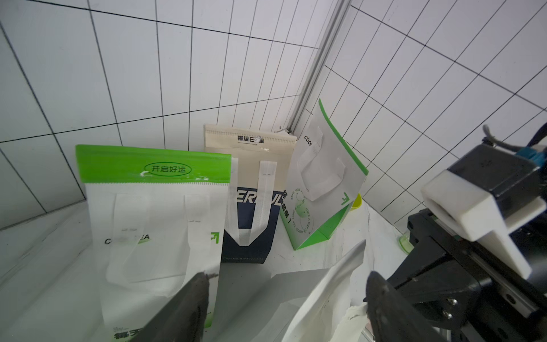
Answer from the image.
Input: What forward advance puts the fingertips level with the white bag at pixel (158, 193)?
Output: 0.099 m.
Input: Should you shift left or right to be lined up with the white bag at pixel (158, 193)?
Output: Left.
